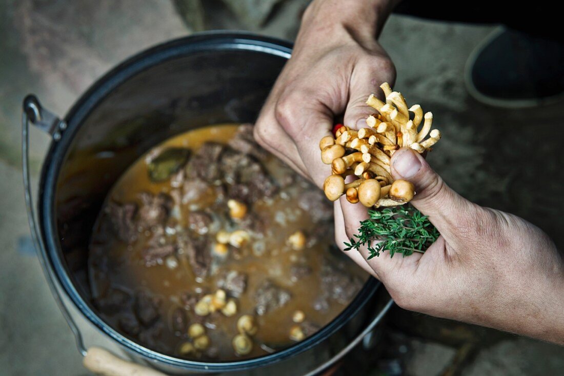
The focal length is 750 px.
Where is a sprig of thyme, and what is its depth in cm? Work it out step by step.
Pixel: (394, 232)
Edges: (344, 244), (436, 229)
Size in pixels = √((436 - 344)² + (244 - 229)²) = 93 px
True size ≈ 6.0 cm
Distance from the camera = focal length · true size / size in pixels = 750 · 6.0 / 93 = 48.4 cm
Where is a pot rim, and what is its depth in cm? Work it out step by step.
Pixel: (66, 141)
Edges: (125, 60), (213, 370)
Size in pixels = √((213 - 125)² + (370 - 60)²) = 322 px
True size ≈ 26.5 cm
Distance from the camera = focal length · true size / size in pixels = 750 · 26.5 / 322 = 61.7 cm
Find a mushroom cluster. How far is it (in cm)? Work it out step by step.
Pixel: (377, 152)
Edges: (335, 200), (416, 105)
Size in pixels = √((416 - 335)² + (200 - 105)²) = 125 px
True size ≈ 7.4 cm
Distance from the camera = focal length · true size / size in pixels = 750 · 7.4 / 125 = 44.4 cm
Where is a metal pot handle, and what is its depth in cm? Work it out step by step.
Pixel: (41, 250)
Edges: (21, 160), (315, 374)
Size in pixels = √((315 - 21)² + (374 - 160)²) = 364 px
True size ≈ 29.3 cm
Distance from the camera = focal length · true size / size in pixels = 750 · 29.3 / 364 = 60.4 cm
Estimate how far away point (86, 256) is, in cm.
68.9
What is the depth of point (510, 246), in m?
0.463
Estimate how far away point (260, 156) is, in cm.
72.2
